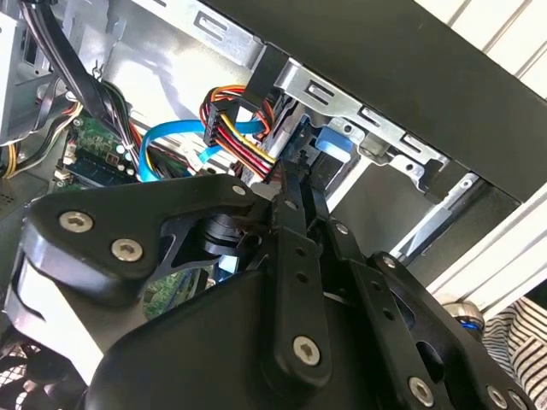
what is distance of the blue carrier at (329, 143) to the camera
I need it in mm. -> Close to 150 millimeters.
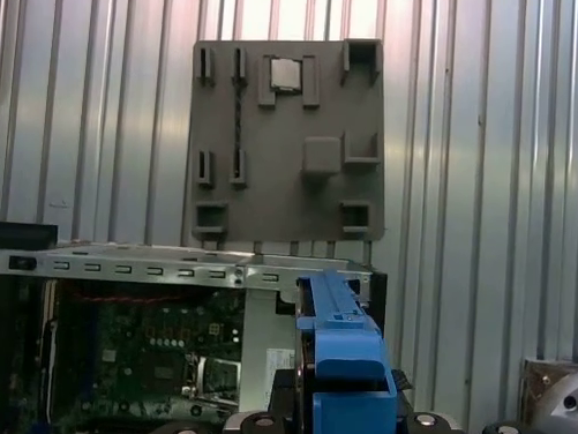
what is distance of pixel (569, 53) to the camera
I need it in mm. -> Close to 499 millimeters.
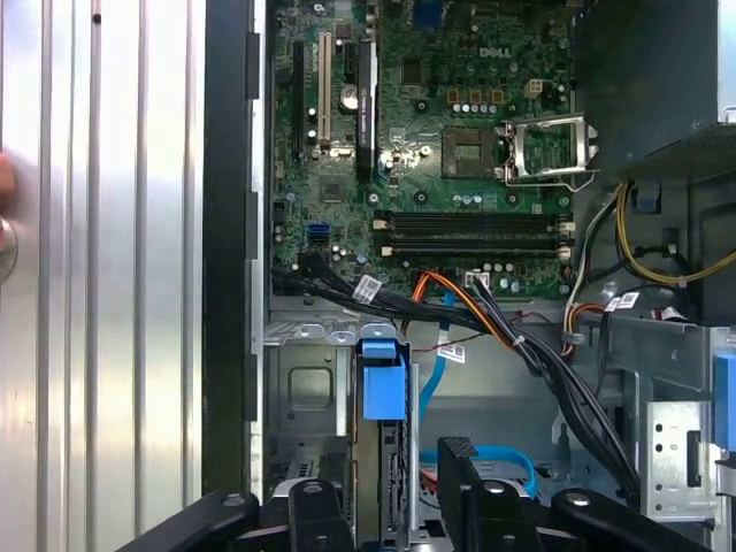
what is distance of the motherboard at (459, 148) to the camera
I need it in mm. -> Close to 371 millimeters.
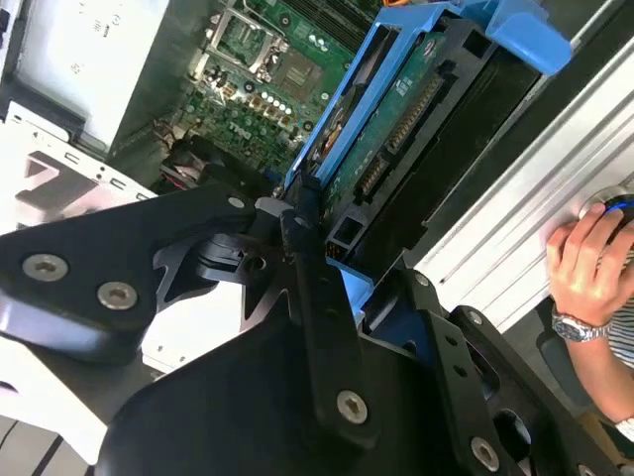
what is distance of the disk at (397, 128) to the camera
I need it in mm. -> Close to 113 millimeters.
